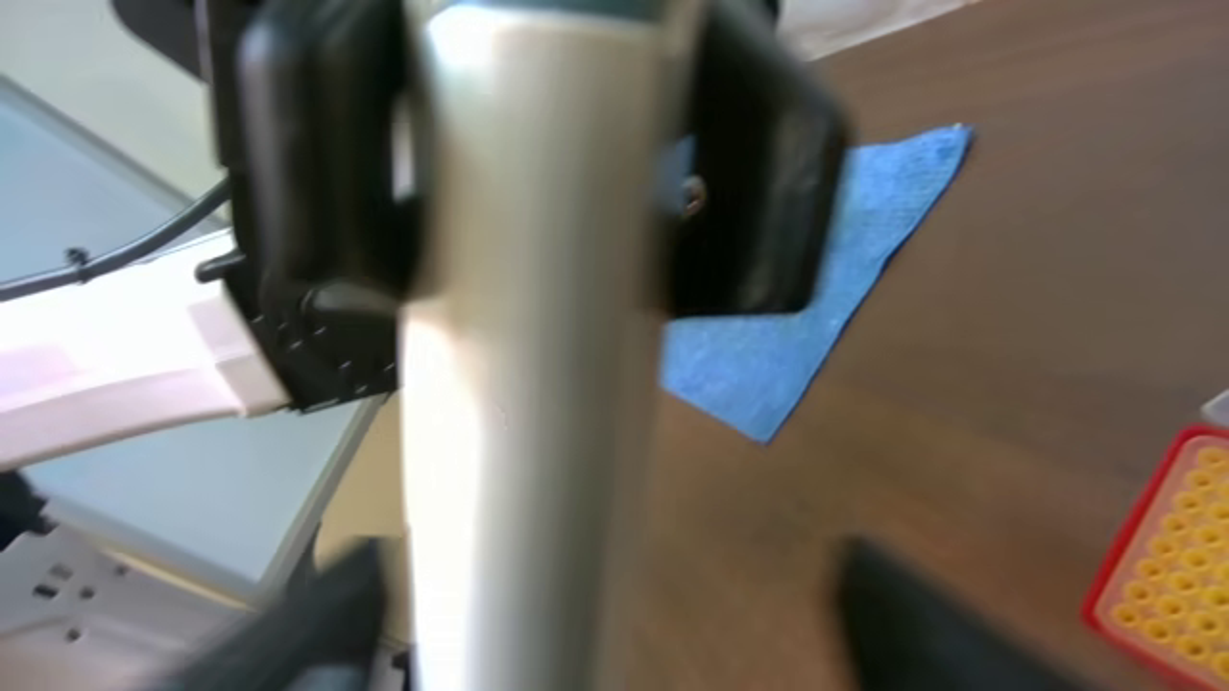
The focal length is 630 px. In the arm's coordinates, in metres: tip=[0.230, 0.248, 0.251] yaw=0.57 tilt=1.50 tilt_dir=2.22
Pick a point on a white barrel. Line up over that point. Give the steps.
White barrel: pixel (529, 384)
Spot straight below the gripper: below the picture
Offset right in the picture ~ 0.023 m
Offset up in the picture ~ -0.005 m (measured in the arm's xy plane; from this camera angle, the point appears above the landing spot)
Picture right, in the arm's axes = (cos(yaw), sin(yaw)) = (cos(0.57), sin(0.57)) = (0.842, 0.540)
Picture up, in the arm's axes = (-sin(yaw), cos(yaw)) = (-0.540, 0.842)
Move = offset right * picture right + offset up * picture up = 0.023 * (0.842, 0.540) + (-0.005) * (-0.540, 0.842) = (0.022, 0.008) m
Goal = tip + move = (0.230, 0.248) + (0.022, 0.008) = (0.252, 0.256) m
Distance to move = sqrt(0.022**2 + 0.008**2) = 0.023 m
Lined up before the move (within 0.02 m)? 0.023 >= 0.02, so no
